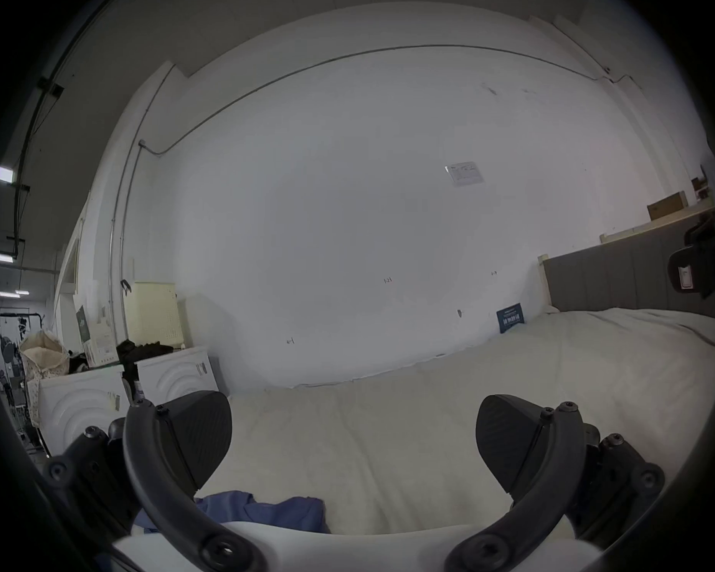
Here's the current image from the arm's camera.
distant one of the point at <368, 230>, the point at <255, 107>	The point at <255, 107>.
estimated depth of the point at <539, 239>	106 centimeters.
sensor-to-point at <303, 318> distance	124 centimeters.
